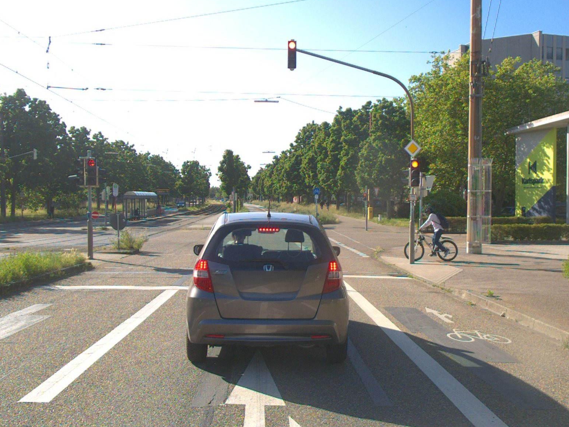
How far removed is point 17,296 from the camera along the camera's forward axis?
35.4 feet

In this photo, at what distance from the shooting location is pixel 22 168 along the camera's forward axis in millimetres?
67017

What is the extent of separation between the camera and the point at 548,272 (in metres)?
15.2

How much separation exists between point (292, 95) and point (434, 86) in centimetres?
3717

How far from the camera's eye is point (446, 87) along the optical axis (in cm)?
5574

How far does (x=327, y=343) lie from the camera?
569 cm

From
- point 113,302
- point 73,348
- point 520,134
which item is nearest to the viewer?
point 73,348

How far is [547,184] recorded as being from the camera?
49.2 metres

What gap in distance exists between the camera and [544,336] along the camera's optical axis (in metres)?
7.91

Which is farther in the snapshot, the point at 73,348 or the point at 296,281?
the point at 73,348

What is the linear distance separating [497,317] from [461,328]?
1366 millimetres

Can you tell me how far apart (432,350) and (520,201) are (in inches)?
1948

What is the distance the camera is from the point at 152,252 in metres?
22.7

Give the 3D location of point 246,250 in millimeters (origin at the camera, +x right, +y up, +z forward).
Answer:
(-463, -437, 7318)

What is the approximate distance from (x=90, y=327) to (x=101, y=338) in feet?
1.98

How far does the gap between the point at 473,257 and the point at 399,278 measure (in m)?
6.66

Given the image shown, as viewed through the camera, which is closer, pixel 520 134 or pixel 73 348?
pixel 73 348

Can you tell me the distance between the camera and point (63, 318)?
8.58 metres

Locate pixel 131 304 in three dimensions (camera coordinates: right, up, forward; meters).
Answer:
(-2.58, -1.45, 9.99)

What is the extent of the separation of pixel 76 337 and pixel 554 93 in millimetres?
57471

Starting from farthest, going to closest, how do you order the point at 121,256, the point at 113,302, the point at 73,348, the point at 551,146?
1. the point at 551,146
2. the point at 121,256
3. the point at 113,302
4. the point at 73,348

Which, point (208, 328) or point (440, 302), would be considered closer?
point (208, 328)

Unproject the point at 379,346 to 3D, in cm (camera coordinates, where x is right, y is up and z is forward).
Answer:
(114, -152, 713)
